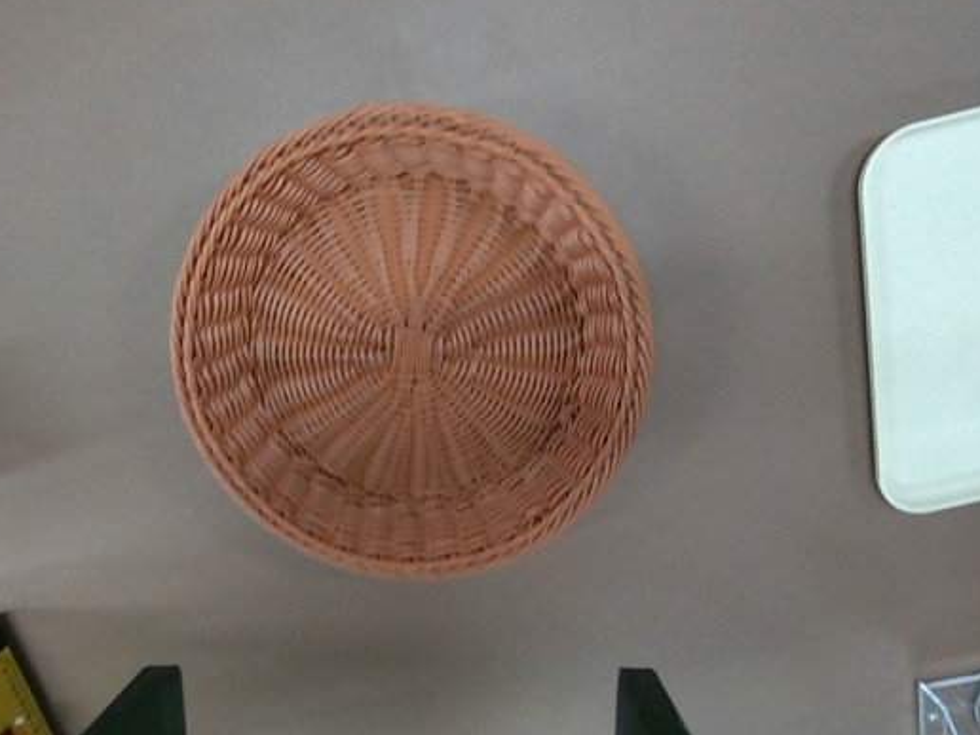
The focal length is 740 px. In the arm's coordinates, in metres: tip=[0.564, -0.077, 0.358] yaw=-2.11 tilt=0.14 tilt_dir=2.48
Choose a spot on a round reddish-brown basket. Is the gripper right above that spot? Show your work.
Round reddish-brown basket: pixel (414, 337)
Going straight down, the gripper lands at: (448, 365)
Offset right in the picture ≈ -0.022 m
Offset up in the picture ≈ 0.019 m
Picture right, in the arm's axes = (cos(yaw), sin(yaw)) = (cos(-2.11), sin(-2.11)) = (-0.513, -0.858)
Picture up, in the arm's axes = (-sin(yaw), cos(yaw)) = (0.858, -0.513)
Move = offset right × picture right + offset up × picture up = -0.022 × (-0.513, -0.858) + 0.019 × (0.858, -0.513) = (0.028, 0.009) m
Target = tip + move = (0.564, -0.077) + (0.028, 0.009) = (0.592, -0.068) m
Distance to move = √(0.028² + 0.009²) = 0.029 m
Lined up (within 0.02 m)? 0.029 ≥ 0.02, so no
